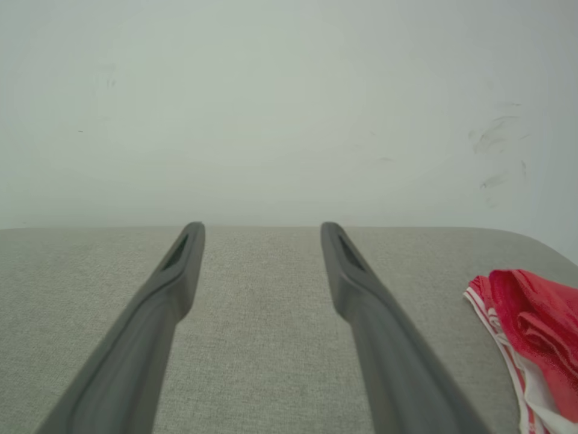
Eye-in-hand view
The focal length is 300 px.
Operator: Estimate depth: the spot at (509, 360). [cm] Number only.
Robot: 25.2
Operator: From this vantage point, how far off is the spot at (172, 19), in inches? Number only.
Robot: 20.1
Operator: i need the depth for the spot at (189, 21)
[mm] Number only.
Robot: 511
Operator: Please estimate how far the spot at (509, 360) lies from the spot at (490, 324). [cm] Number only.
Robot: 3.9
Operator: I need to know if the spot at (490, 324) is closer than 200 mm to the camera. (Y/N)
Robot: N.
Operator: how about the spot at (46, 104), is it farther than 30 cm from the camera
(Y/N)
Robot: Y.
